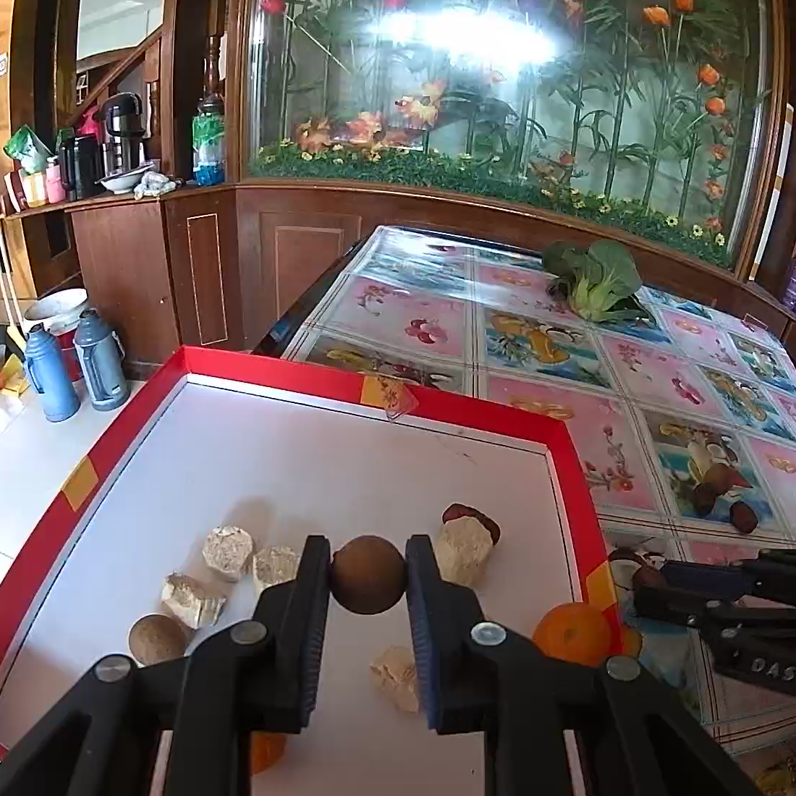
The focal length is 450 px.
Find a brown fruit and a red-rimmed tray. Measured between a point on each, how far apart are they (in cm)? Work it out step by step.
Brown fruit: at (367, 567), depth ≈ 10.7 cm
Red-rimmed tray: at (282, 449), depth ≈ 25.3 cm
Offset across the image ≈ 5.4 cm
Depth offset = 25.3 - 10.7 = 14.6 cm
Straight-line distance = sqrt(offset across the image^2 + depth offset^2) = sqrt(5.4^2 + 14.6^2) = 15.6 cm
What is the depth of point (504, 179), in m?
1.16
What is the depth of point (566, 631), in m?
0.16
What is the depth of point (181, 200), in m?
1.15
